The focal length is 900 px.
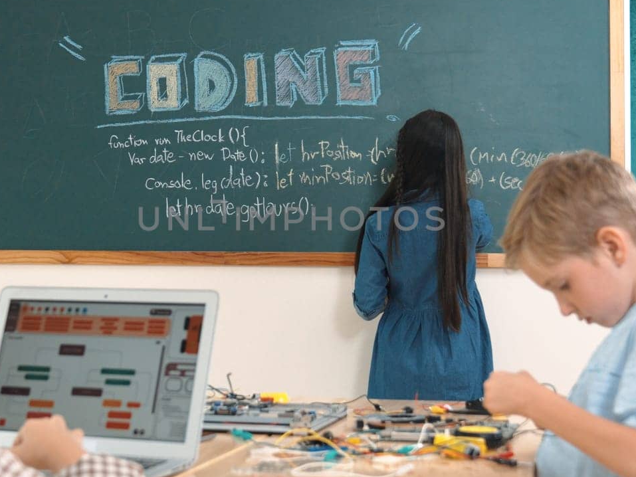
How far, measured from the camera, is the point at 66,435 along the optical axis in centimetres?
113

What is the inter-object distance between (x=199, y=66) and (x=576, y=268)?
2.19m

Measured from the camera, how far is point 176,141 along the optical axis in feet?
10.7

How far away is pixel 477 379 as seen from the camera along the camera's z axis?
2.76 m

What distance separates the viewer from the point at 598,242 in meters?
1.32

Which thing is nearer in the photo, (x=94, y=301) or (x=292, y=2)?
(x=94, y=301)

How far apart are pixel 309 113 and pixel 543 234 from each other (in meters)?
1.97

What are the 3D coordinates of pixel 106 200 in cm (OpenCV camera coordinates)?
(-78, -14, 328)

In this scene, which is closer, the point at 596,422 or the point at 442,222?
the point at 596,422

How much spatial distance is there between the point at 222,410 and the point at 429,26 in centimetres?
186

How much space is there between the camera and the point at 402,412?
185 cm

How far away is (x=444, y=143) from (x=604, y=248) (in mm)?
1527

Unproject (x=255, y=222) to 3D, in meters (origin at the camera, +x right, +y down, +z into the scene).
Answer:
(-0.23, -0.06, 3.26)

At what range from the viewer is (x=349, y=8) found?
3233mm

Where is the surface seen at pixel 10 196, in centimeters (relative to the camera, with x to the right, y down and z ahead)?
(-114, -16, 330)

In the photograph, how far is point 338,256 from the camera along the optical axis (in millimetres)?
3216

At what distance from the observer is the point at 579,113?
10.5 feet

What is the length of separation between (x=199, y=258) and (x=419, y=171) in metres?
0.90

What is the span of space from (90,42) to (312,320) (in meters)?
1.32

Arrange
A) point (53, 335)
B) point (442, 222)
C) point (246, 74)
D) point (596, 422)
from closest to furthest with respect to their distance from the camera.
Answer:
point (596, 422) → point (53, 335) → point (442, 222) → point (246, 74)

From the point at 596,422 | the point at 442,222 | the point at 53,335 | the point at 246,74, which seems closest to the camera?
the point at 596,422

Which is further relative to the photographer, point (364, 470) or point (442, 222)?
point (442, 222)

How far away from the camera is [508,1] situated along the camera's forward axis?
321 cm
